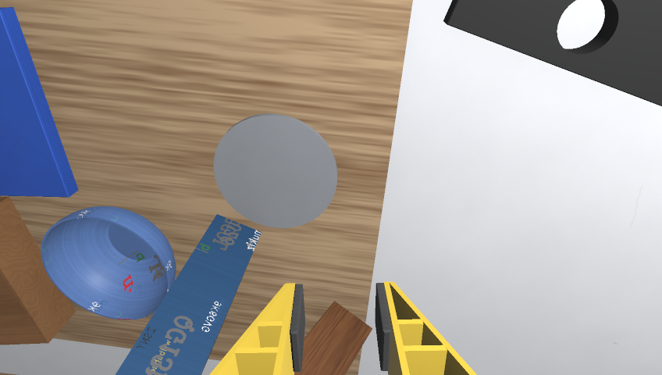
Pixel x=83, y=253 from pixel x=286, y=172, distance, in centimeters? 18.0 cm
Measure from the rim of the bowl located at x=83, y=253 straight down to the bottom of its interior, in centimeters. 3.9 cm
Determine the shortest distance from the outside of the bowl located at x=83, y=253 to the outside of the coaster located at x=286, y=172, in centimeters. 5.2 cm
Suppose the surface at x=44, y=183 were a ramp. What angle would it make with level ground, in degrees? 0 degrees
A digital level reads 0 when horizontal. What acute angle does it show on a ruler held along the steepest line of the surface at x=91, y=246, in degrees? 41 degrees
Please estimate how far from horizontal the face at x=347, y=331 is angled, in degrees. 90 degrees
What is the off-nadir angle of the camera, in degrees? 29 degrees
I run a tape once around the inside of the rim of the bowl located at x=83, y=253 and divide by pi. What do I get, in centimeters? 9.1 cm
